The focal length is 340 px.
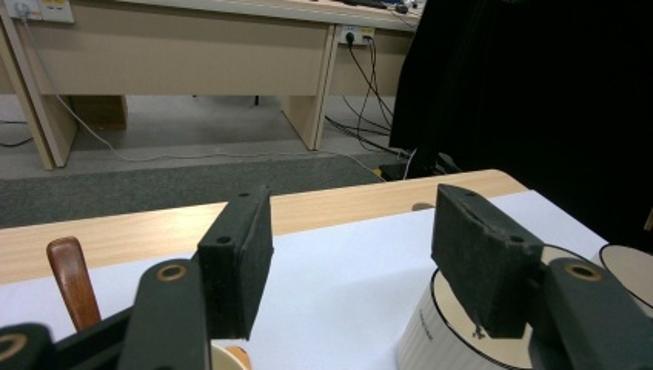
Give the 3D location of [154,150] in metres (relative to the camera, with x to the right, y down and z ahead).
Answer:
(-0.857, -0.178, 1.670)

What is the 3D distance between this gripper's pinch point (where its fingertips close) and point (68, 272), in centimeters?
18.4

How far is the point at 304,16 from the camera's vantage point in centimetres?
142.1

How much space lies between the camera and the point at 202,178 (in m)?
1.545

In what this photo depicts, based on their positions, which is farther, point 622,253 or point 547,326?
point 622,253

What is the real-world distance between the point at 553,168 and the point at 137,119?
204.9cm

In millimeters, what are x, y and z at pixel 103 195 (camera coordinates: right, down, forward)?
(-900, 37, 1346)

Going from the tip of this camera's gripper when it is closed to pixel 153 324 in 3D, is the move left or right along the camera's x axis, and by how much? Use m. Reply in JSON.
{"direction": "left", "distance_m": 0.037}

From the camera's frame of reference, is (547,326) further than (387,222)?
No

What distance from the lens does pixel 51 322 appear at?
0.886 feet

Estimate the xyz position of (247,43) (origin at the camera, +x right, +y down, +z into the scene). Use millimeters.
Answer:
(-337, -610, 1431)

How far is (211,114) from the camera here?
2085 millimetres

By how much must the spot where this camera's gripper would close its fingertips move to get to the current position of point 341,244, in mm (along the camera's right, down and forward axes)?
(9, 62, 282)

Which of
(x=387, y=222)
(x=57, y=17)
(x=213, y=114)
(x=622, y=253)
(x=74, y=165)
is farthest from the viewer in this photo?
(x=213, y=114)

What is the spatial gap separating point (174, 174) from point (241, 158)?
34.0 cm

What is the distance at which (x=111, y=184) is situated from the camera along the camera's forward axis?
4.612ft

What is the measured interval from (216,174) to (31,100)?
2.411ft

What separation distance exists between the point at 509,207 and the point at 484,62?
1095mm

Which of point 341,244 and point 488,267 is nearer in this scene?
point 488,267

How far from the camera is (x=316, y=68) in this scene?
163.7 cm

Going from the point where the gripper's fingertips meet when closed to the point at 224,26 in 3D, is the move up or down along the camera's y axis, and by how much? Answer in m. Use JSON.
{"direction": "up", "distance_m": 0.653}

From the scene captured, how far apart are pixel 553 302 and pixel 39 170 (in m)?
1.839

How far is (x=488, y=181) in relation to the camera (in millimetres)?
615

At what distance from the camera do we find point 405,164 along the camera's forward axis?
188.5 cm

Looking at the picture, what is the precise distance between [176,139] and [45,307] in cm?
164.6

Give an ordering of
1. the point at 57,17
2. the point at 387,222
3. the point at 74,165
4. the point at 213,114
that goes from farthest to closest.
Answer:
the point at 213,114 > the point at 74,165 > the point at 57,17 > the point at 387,222

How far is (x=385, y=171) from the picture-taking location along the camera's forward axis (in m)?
1.830
